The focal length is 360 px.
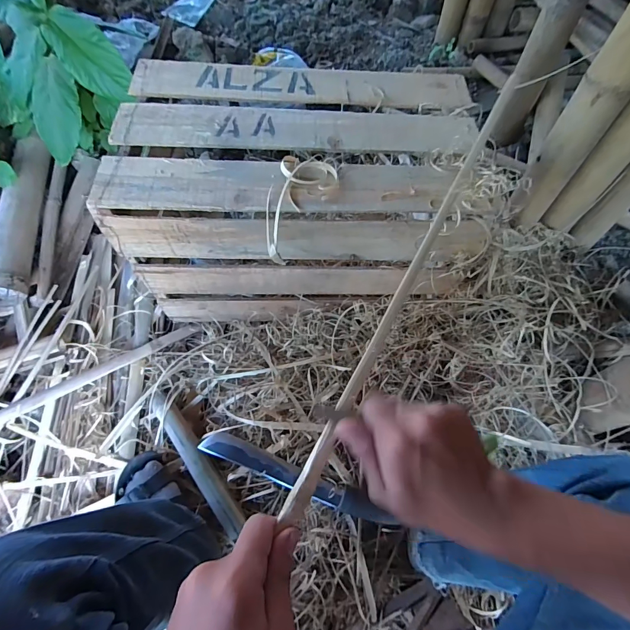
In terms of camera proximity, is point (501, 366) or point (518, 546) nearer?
point (518, 546)

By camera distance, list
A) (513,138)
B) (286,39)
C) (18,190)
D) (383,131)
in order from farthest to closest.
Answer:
(286,39), (513,138), (18,190), (383,131)

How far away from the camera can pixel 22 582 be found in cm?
24.1

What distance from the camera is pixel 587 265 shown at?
0.903 meters

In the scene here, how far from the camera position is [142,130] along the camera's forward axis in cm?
55.2

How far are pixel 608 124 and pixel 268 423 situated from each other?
31.88 inches

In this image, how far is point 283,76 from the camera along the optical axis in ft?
2.090

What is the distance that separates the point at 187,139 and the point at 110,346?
475mm

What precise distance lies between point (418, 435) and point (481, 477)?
2.21 inches

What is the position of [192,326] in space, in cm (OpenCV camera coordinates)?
(-28.1, 2.6, 81.7)

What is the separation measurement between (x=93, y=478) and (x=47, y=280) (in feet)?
1.397

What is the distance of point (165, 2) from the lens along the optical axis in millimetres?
1341

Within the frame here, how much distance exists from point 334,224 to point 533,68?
0.872 metres

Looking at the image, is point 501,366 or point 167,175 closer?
point 167,175

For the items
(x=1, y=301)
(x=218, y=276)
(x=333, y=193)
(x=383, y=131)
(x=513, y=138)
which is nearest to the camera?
(x=333, y=193)

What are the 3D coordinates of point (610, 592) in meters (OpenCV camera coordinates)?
(0.191, 0.180, 0.231)

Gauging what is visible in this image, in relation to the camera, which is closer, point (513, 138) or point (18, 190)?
point (18, 190)

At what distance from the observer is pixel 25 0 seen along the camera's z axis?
718 mm

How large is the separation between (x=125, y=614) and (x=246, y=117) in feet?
2.105

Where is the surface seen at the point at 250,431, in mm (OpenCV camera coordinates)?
(-120, 219, 669)

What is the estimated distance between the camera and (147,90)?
59.4 cm

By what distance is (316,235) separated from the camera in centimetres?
54.3

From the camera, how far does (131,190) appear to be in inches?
19.75
